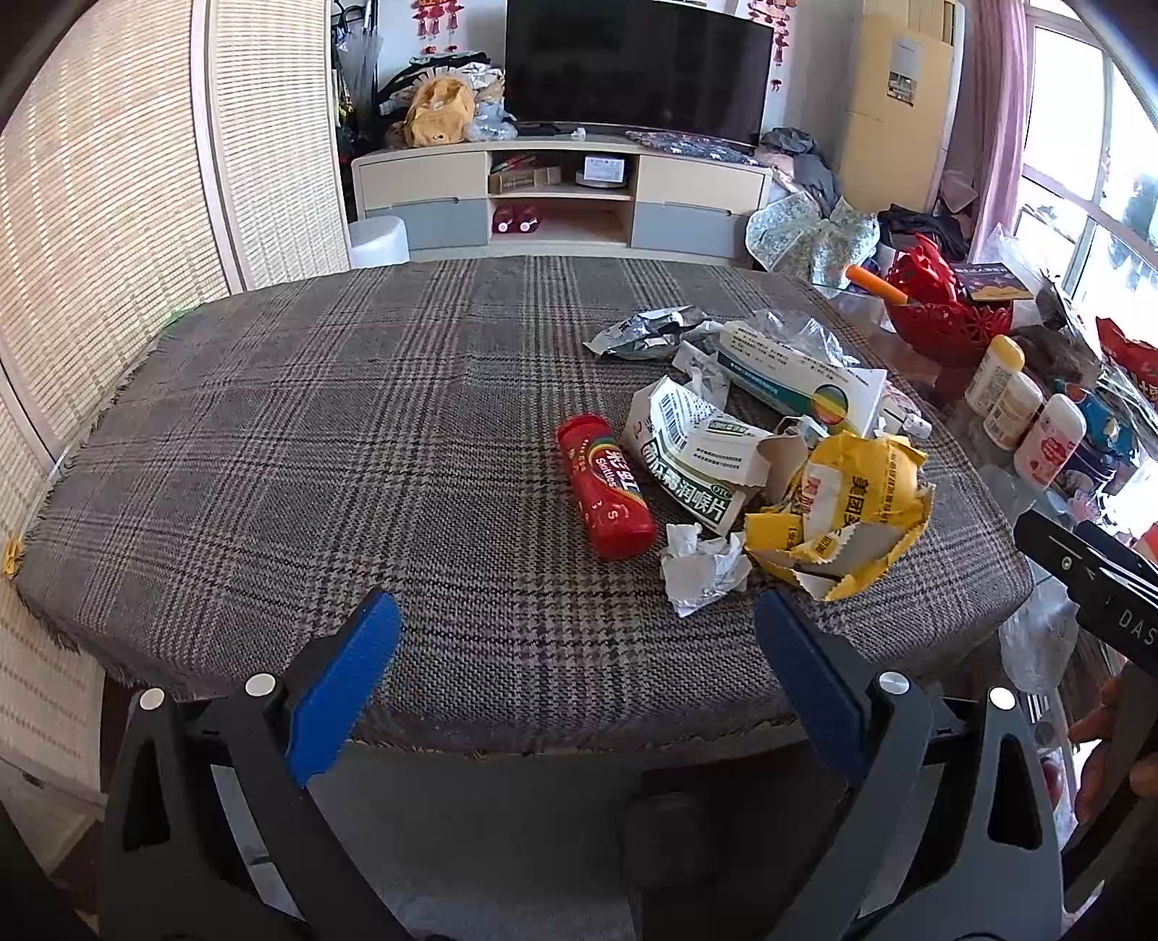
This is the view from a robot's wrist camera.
After a quarter turn clockwise of the image, which of the red candy tube at pixel [606, 486] or the silver foil wrapper at pixel [641, 330] lies closer to the right edge? -> The silver foil wrapper.
Which way, right or left, would the red candy tube at pixel [606, 486] travel in the picture if someone kicked it straight away from the torn yellow wrapper at pixel [847, 507]? -> Left.
Reading the picture as a north-up map, is the silver foil wrapper at pixel [641, 330] further north than the crumpled white paper scrap at pixel [703, 569]? -> Yes.
Is `depth(the red candy tube at pixel [606, 486]) - depth(the silver foil wrapper at pixel [641, 330])` positive or negative? -> Negative.
If a robot asked for the item further right, in the camera's view, chose wrongly, which did it take, the torn yellow wrapper at pixel [847, 507] or the silver foil wrapper at pixel [641, 330]? -> The silver foil wrapper.
